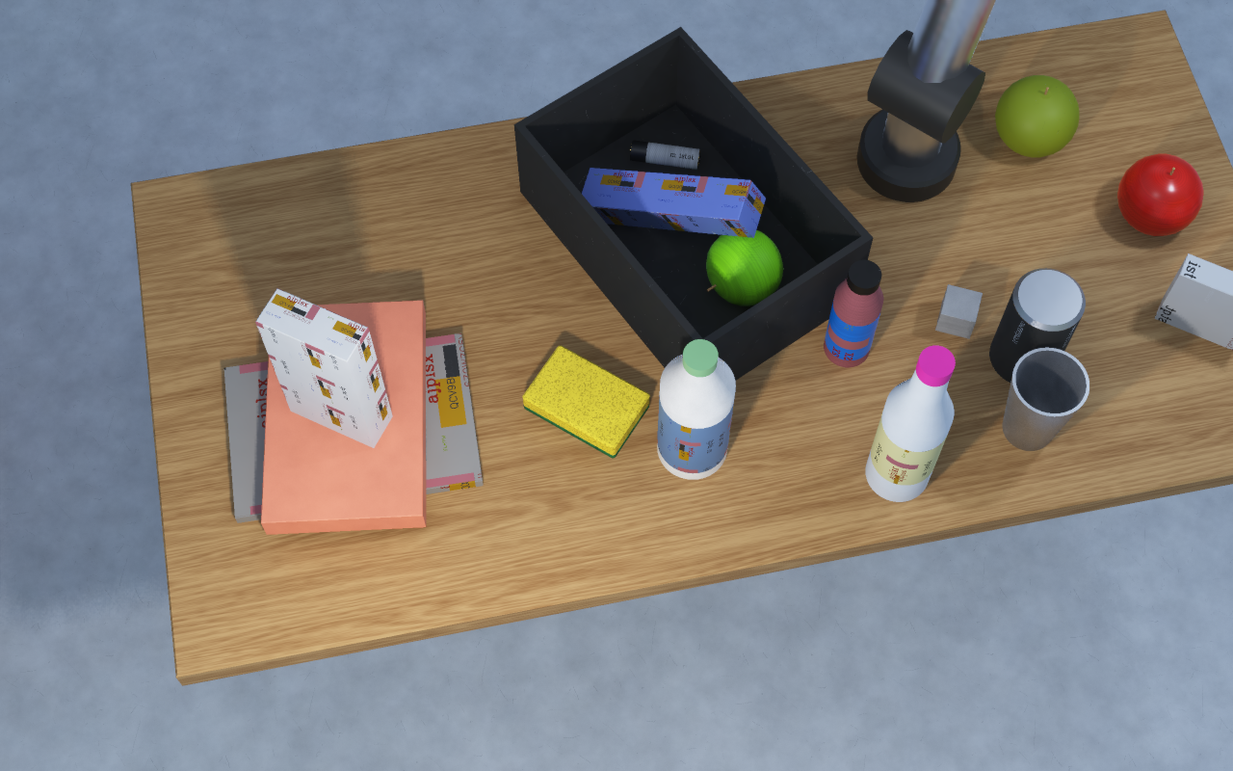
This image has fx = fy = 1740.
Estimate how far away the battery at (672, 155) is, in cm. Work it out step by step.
Actual size ~ 7.0 cm
Edges: (631, 150), (699, 159)
Apparent size = sqrt((699 - 631)**2 + (159 - 150)**2) = 69 px
Depth = focal length * actual size / apparent size = 1740 * 7.0 / 69 = 176.5 cm
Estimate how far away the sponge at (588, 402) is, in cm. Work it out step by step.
Actual size ~ 10.7 cm
Edges: (538, 374), (634, 428)
Apparent size = sqrt((634 - 538)**2 + (428 - 374)**2) = 110 px
Depth = focal length * actual size / apparent size = 1740 * 10.7 / 110 = 169.3 cm
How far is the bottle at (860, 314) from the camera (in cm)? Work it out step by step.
Actual size ~ 4.4 cm
Edges: (831, 307), (878, 319)
Apparent size = sqrt((878 - 831)**2 + (319 - 307)**2) = 49 px
Depth = focal length * actual size / apparent size = 1740 * 4.4 / 49 = 156.2 cm
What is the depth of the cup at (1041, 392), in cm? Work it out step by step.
Actual size ~ 9.8 cm
Edges: (1005, 434), (1073, 356)
Apparent size = sqrt((1073 - 1005)**2 + (434 - 356)**2) = 103 px
Depth = focal length * actual size / apparent size = 1740 * 9.8 / 103 = 165.6 cm
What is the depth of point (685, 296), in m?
1.726
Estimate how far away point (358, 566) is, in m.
1.604
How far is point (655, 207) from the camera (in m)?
1.678
